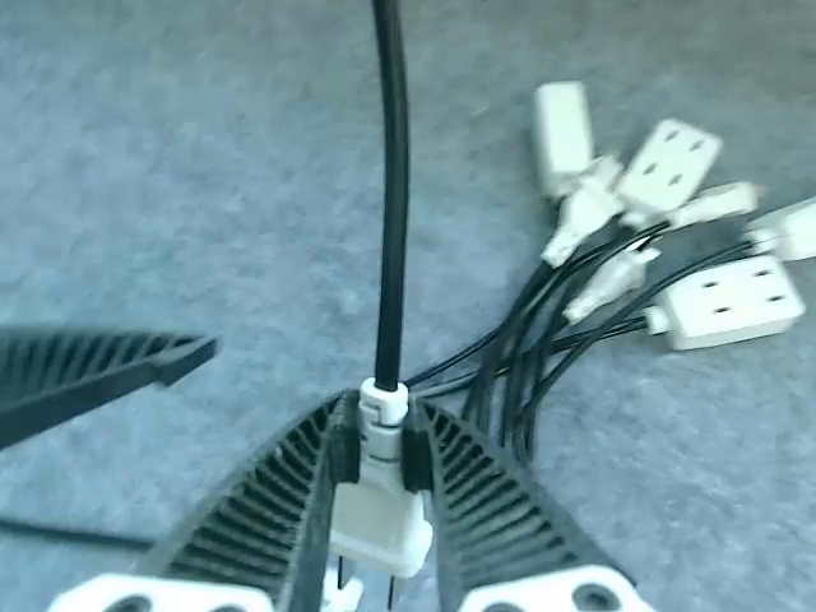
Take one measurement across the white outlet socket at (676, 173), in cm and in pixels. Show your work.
Actual span ~ 3.1 cm
Endpoints: (640, 150), (698, 187)
Apparent span = sqrt((698 - 640)**2 + (187 - 150)**2) = 69 px
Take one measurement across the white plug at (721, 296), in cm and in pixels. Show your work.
Actual span ~ 3.2 cm
Endpoints: (714, 266), (732, 342)
Apparent span = sqrt((732 - 714)**2 + (342 - 266)**2) = 78 px
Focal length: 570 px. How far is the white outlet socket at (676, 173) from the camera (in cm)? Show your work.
Depth = focal length * actual span / apparent span = 570 * 3.1 / 69 = 25.6 cm
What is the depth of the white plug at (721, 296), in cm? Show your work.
Depth = focal length * actual span / apparent span = 570 * 3.2 / 78 = 23.4 cm
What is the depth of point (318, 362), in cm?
26.5
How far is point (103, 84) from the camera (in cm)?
35.3
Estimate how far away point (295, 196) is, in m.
0.30
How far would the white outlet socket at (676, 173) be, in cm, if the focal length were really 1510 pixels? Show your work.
Depth = focal length * actual span / apparent span = 1510 * 3.1 / 69 = 67.8 cm
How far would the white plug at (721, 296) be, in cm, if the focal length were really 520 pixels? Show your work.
Depth = focal length * actual span / apparent span = 520 * 3.2 / 78 = 21.3 cm
